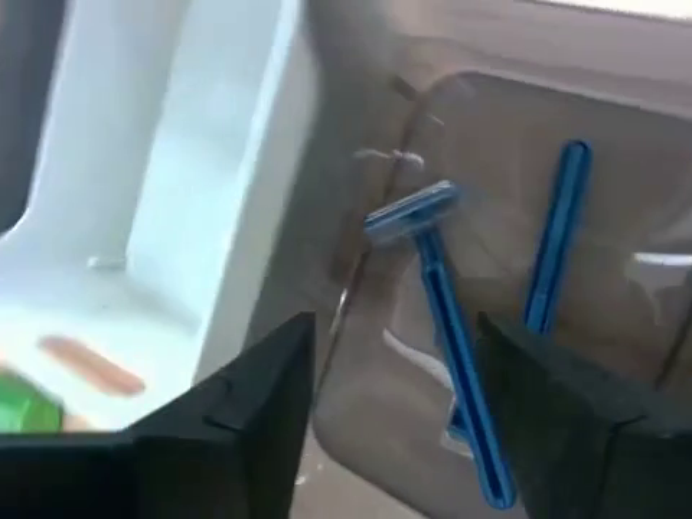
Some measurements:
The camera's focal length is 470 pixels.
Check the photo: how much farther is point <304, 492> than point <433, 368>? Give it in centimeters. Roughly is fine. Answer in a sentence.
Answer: The range offset of point <304, 492> beyond point <433, 368> is 3 centimetres.
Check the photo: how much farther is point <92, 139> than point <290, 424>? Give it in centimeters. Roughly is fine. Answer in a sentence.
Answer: The range offset of point <92, 139> beyond point <290, 424> is 15 centimetres.
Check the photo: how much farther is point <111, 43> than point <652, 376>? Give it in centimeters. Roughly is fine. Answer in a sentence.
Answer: The range offset of point <111, 43> beyond point <652, 376> is 7 centimetres.
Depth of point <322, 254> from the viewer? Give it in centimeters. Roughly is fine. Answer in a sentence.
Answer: The camera depth at point <322, 254> is 18 centimetres.
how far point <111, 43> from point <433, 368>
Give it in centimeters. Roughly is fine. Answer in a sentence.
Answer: The 3D distance between point <111, 43> and point <433, 368> comes to 21 centimetres.
